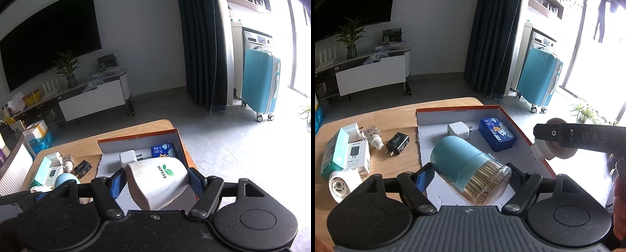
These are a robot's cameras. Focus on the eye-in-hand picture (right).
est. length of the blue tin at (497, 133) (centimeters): 9
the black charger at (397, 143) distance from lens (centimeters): 26
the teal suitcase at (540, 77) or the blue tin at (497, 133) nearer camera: blue tin
